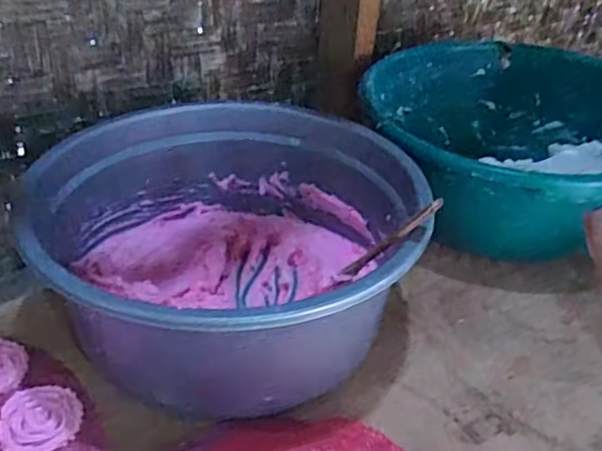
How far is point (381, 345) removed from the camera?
2.497 feet

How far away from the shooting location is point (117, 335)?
656 mm

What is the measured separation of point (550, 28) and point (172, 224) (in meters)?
1.019

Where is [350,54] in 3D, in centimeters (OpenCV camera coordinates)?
(7.7, -26.6, 105.2)

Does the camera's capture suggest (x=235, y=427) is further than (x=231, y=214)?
No

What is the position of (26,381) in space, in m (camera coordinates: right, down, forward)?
(-0.284, 0.162, 0.705)

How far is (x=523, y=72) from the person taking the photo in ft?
3.615

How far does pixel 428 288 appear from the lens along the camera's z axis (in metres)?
0.853

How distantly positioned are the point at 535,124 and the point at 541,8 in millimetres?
415

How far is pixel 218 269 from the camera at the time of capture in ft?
2.698

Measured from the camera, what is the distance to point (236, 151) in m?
0.906

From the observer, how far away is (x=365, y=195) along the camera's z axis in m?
0.820

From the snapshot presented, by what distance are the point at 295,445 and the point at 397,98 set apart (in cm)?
64.5

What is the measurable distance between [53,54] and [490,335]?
0.654m

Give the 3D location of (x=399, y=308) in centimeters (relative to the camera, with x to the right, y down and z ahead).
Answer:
(11.9, 10.0, 81.4)

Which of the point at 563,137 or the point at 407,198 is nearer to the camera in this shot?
the point at 407,198

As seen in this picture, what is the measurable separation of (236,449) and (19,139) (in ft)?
1.759

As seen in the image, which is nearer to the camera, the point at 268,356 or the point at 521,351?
the point at 268,356

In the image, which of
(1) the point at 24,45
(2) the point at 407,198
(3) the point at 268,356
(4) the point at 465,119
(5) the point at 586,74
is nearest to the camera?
(3) the point at 268,356

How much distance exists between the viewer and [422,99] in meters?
1.118

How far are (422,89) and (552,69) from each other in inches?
8.17

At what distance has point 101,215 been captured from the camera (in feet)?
2.690

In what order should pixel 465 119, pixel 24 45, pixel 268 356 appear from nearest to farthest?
pixel 268 356 → pixel 24 45 → pixel 465 119
